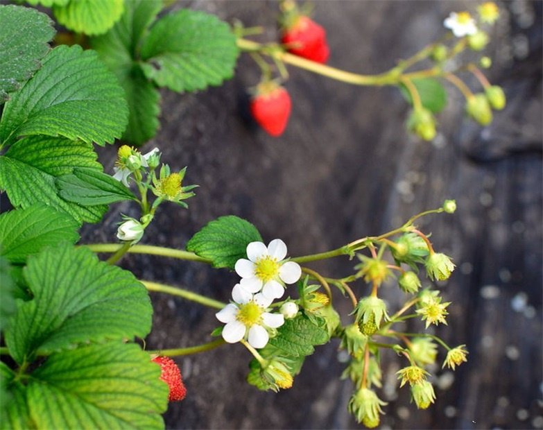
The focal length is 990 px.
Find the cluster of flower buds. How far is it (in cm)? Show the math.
Location: (145, 183)
Edges: (138, 241), (150, 150)
Span in pixels = sqrt((150 - 138)^2 + (241 - 150)^2) = 92 px
Real span: about 3.4 cm
Depth = focal length * real span / span in pixels = 990 * 3.4 / 92 = 36.6 cm
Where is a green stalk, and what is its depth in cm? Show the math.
Location: (183, 294)
Edges: (140, 281), (225, 306)
Span in pixels = sqrt((225 - 140)^2 + (306 - 281)^2) = 89 px
Real span: about 3.8 cm
Depth = focal length * real span / span in pixels = 990 * 3.8 / 89 = 42.3 cm
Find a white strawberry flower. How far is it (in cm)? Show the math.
Location: (248, 318)
Edges: (226, 305), (275, 328)
Span in pixels = sqrt((275 - 226)^2 + (328 - 305)^2) = 54 px
Real span: about 2.0 cm
Depth = focal length * real span / span in pixels = 990 * 2.0 / 54 = 36.7 cm
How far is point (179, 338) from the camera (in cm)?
49.5
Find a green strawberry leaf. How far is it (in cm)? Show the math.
Location: (76, 304)
Edges: (11, 319), (145, 290)
Span in pixels = sqrt((145 - 11)^2 + (319 - 290)^2) = 137 px
Real span: about 4.8 cm
Depth = focal length * real span / span in pixels = 990 * 4.8 / 137 = 34.7 cm
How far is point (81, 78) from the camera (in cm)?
41.2
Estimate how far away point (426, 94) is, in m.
0.596
